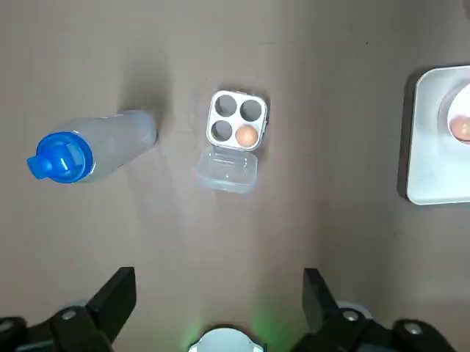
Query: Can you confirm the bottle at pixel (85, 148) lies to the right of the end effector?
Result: No
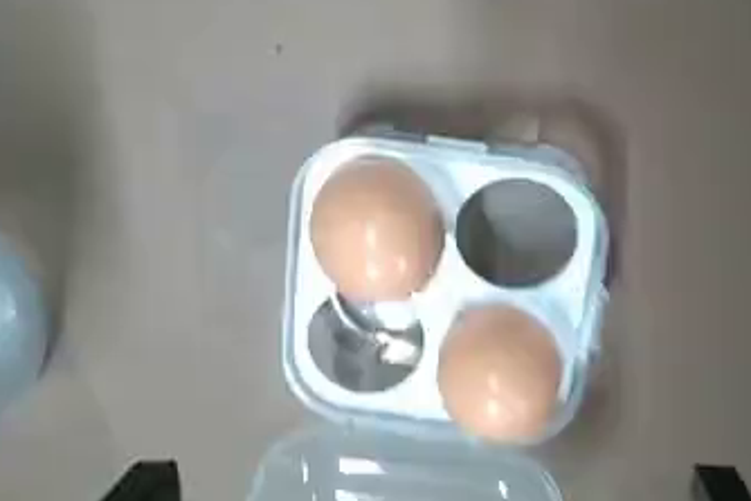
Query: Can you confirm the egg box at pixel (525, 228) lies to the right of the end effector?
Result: Yes
